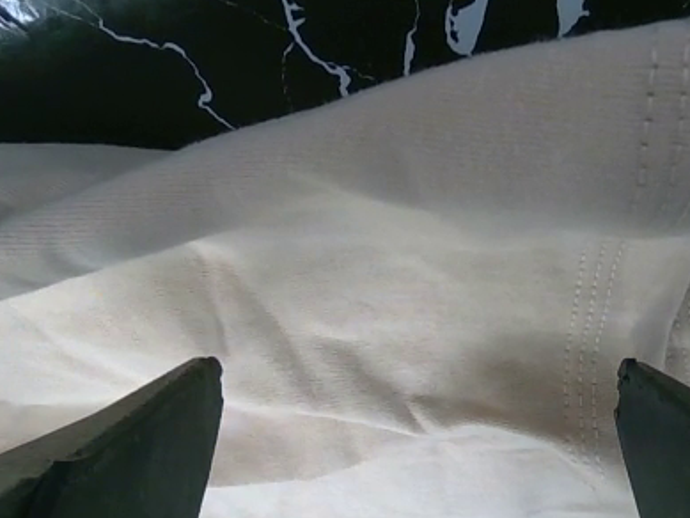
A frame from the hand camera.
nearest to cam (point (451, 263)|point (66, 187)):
point (66, 187)
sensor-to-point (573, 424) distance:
0.15 m
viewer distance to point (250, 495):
0.23 m
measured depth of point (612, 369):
0.14 m
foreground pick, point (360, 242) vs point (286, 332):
point (360, 242)
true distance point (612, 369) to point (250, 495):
0.13 m
